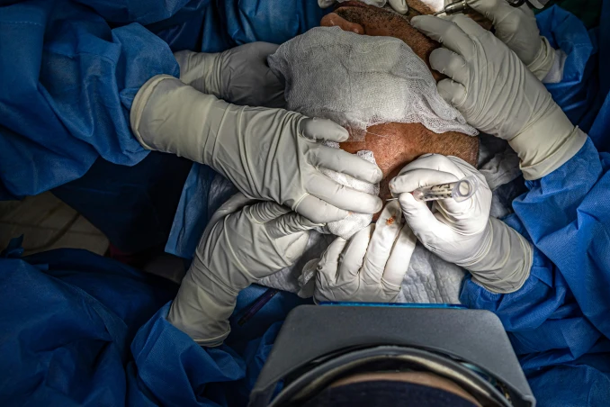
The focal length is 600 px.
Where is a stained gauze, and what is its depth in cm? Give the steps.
Location: (362, 83)
Edges: (270, 56), (475, 130)
Apparent size = √((475 - 270)² + (130 - 56)²) = 218 px
Real size ≈ 16.5 cm
Depth = focal length · real size / apparent size = 600 · 16.5 / 218 = 45.4 cm
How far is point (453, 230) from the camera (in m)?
0.462
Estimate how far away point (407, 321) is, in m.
0.348
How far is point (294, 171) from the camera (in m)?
0.456
